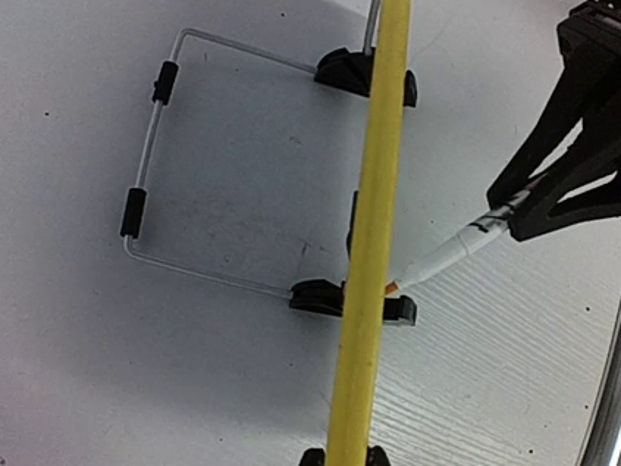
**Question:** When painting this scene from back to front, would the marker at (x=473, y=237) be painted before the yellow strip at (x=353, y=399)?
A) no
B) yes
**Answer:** B

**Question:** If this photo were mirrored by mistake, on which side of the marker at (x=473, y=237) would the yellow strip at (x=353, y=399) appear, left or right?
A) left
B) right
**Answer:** B

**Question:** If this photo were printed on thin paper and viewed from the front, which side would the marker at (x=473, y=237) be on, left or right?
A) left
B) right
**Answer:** B

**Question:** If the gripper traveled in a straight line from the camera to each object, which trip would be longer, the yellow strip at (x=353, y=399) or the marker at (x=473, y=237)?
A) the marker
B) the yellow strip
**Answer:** A

